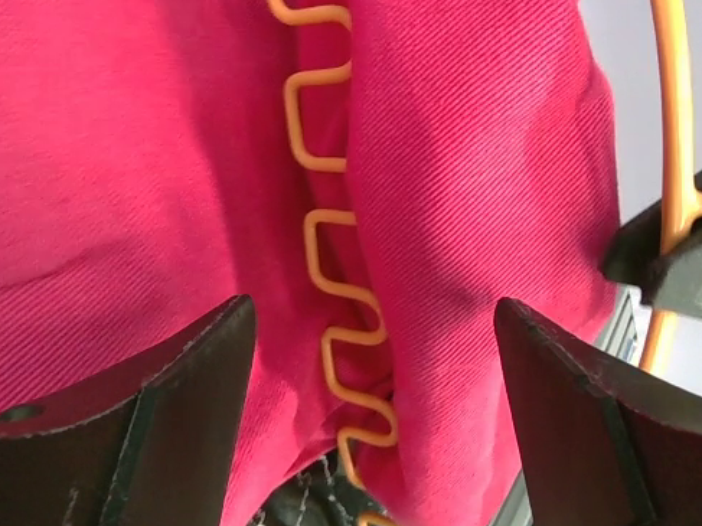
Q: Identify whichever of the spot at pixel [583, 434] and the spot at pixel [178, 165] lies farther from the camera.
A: the spot at pixel [178, 165]
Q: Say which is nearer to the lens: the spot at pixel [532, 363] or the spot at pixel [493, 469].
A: the spot at pixel [532, 363]
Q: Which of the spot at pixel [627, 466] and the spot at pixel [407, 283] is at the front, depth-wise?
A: the spot at pixel [627, 466]
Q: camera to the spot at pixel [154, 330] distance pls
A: about 154 mm
